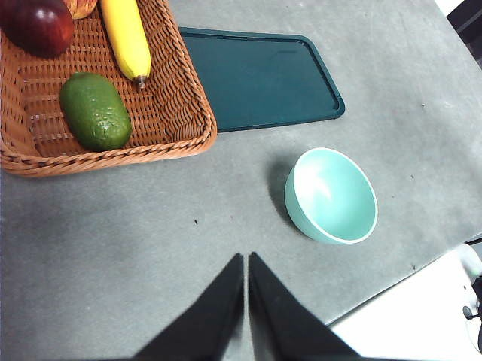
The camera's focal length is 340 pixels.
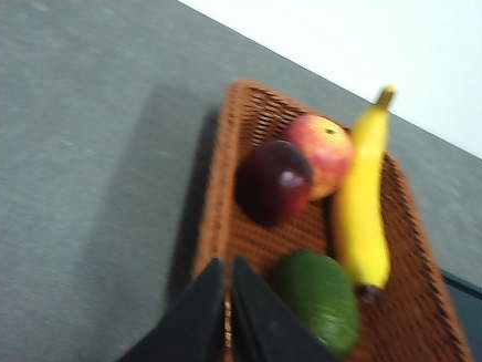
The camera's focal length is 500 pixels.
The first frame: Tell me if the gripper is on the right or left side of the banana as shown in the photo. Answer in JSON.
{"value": "right"}
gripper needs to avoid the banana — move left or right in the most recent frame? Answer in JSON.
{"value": "left"}
